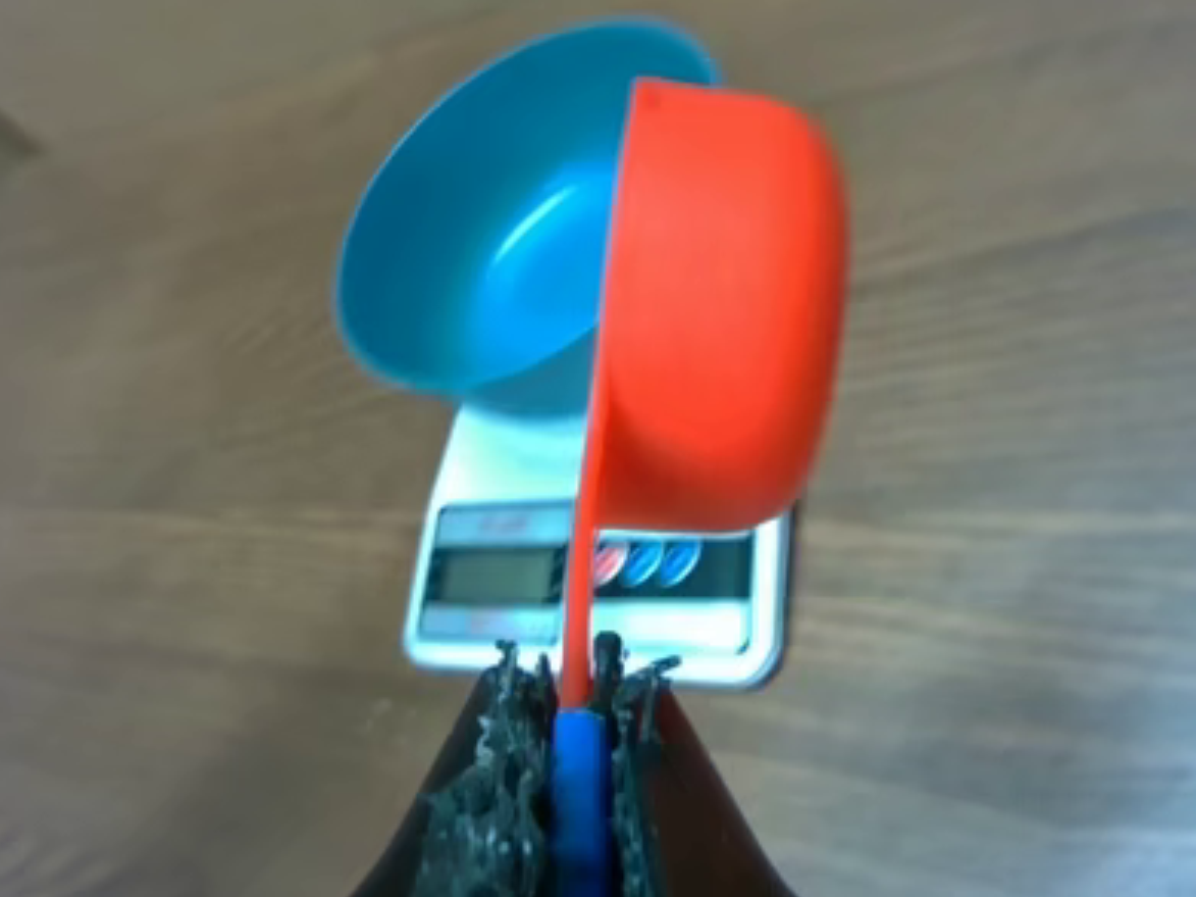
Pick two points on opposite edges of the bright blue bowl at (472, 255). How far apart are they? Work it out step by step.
Physical size ~ 15.8 cm
Edge pixels: (435, 393), (586, 24)
Apparent size = sqrt((586 - 435)**2 + (393 - 24)**2) = 399 px
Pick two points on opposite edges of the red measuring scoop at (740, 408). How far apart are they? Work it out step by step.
Physical size ~ 2.8 cm
Edge pixels: (592, 390), (823, 419)
Apparent size = sqrt((823 - 592)**2 + (419 - 390)**2) = 233 px
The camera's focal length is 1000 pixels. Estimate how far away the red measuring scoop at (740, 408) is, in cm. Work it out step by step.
Depth = focal length * physical size / apparent size = 1000 * 2.8 / 233 = 12.0 cm
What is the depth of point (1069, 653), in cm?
29.0
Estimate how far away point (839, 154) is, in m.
0.442
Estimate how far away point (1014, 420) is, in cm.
33.6
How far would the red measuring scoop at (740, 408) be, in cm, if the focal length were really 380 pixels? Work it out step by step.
Depth = focal length * physical size / apparent size = 380 * 2.8 / 233 = 4.6 cm
